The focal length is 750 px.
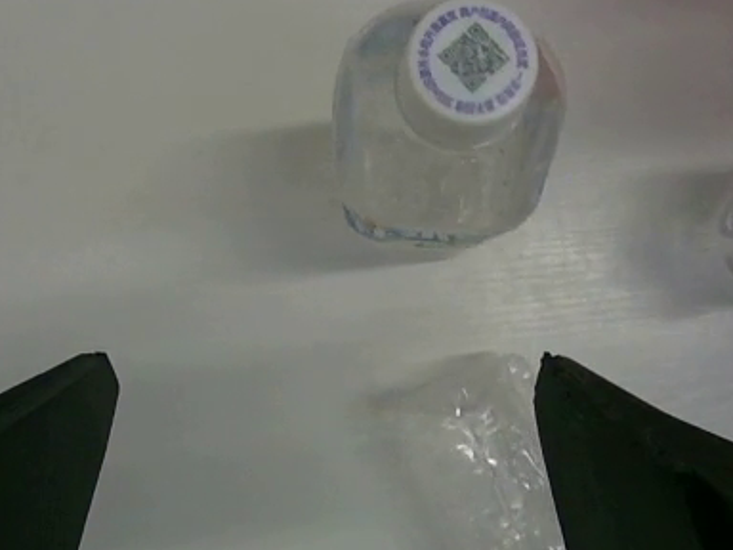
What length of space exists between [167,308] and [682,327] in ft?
0.79

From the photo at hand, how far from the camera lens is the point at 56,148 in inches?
14.10

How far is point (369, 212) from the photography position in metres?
0.22

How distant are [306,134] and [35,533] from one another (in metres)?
0.27

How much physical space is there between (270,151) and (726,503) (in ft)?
1.00

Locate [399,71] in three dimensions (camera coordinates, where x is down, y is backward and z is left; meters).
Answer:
(-0.046, -0.171, -0.007)

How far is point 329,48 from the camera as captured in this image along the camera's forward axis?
0.36 metres

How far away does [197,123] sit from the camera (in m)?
0.36

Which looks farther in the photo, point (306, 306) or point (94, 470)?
point (306, 306)

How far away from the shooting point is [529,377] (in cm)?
34.9

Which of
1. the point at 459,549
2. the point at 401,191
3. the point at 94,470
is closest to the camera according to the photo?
the point at 94,470

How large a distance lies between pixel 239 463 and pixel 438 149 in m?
0.22

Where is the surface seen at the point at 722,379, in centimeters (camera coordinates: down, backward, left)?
(4.8, -34.8, -16.5)

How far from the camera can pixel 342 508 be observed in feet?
1.14

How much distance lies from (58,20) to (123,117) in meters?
0.06

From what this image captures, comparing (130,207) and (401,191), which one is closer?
(401,191)

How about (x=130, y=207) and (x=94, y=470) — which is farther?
(x=130, y=207)

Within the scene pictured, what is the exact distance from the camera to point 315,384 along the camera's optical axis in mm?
351

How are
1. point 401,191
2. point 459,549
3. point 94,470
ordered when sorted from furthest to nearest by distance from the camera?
point 459,549
point 401,191
point 94,470

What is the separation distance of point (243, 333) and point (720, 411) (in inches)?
8.86

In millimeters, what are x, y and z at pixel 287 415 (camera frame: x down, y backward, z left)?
(66, -351, 38)

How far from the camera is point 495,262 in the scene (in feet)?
1.16

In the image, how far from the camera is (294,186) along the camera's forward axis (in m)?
0.35
